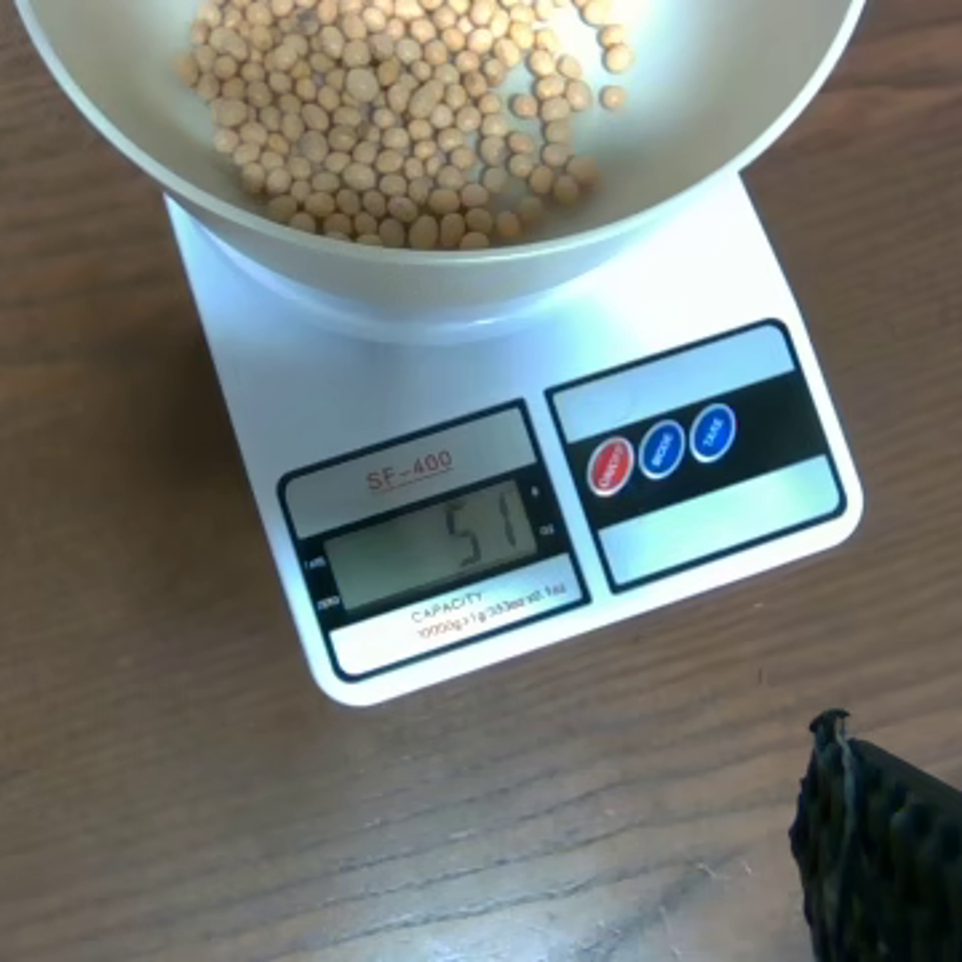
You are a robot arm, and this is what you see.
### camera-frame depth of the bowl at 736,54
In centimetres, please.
18.9 cm

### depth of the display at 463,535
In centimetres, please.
22.1 cm

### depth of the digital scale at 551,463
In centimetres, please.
22.4 cm

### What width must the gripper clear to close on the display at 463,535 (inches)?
0.8 in

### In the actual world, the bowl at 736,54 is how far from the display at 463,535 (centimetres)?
12.6 cm

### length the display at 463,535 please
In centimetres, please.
5.1 cm

